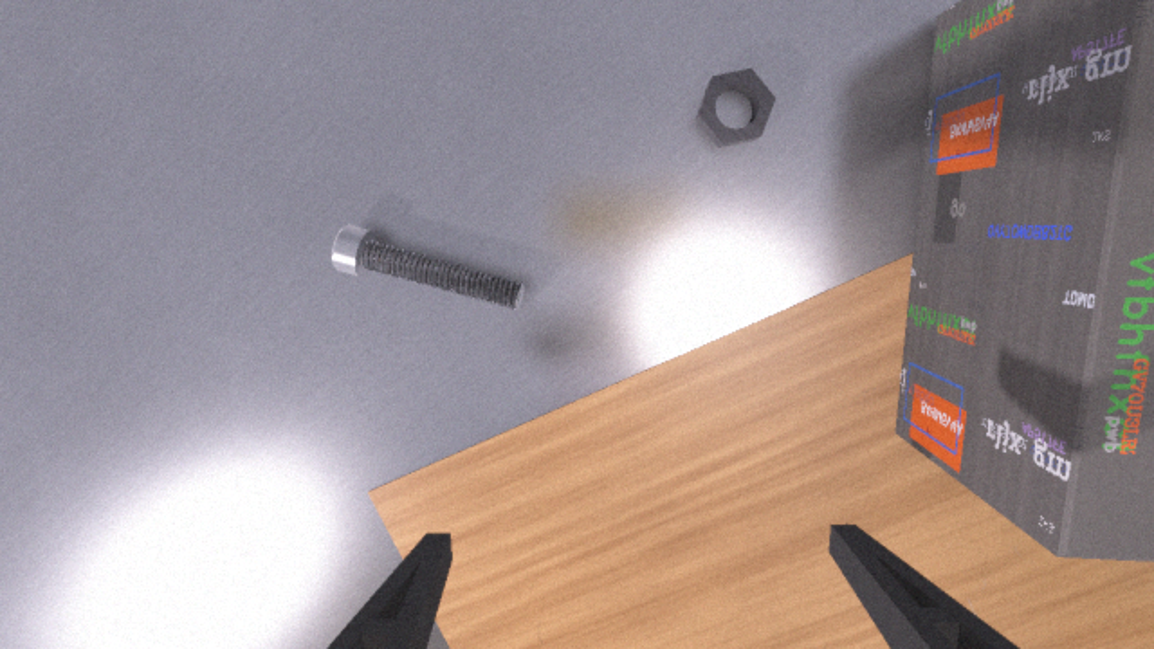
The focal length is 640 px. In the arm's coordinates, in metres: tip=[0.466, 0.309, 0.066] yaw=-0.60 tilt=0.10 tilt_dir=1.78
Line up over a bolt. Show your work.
Bolt: at (406, 264)
Going straight down, the gripper lands at: (633, 415)
Offset right in the image ≈ -0.058 m
Offset up in the image ≈ 0.042 m
Image right, in the arm's axes = (cos(yaw), sin(yaw)) = (cos(-0.60), sin(-0.60)) = (0.825, -0.565)
Image up, in the arm's axes = (-sin(yaw), cos(yaw)) = (0.565, 0.825)
Move = offset right · image right + offset up · image up = -0.058 · (0.825, -0.565) + 0.042 · (0.565, 0.825) = (-0.024, 0.067) m
New position = tip + move = (0.466, 0.309) + (-0.024, 0.067) = (0.442, 0.376) m
Distance to move = √((-0.024)² + 0.067²) = 0.071 m
Already lined up (within 0.02 m)? 0.071 ≥ 0.02, so no
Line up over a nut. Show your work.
Nut: at (751, 92)
Going straight down, the gripper lands at: (633, 415)
Offset right in the image ≈ 0.028 m
Offset up in the image ≈ 0.082 m
Image right, in the arm's axes = (cos(yaw), sin(yaw)) = (cos(-0.60), sin(-0.60)) = (0.825, -0.565)
Image up, in the arm's axes = (-sin(yaw), cos(yaw)) = (0.565, 0.825)
Move = offset right · image right + offset up · image up = 0.028 · (0.825, -0.565) + 0.082 · (0.565, 0.825) = (0.069, 0.052) m
New position = tip + move = (0.466, 0.309) + (0.069, 0.052) = (0.535, 0.361) m
Distance to move = √(0.069² + 0.052²) = 0.086 m
Already lined up (within 0.02 m)? 0.086 ≥ 0.02, so no
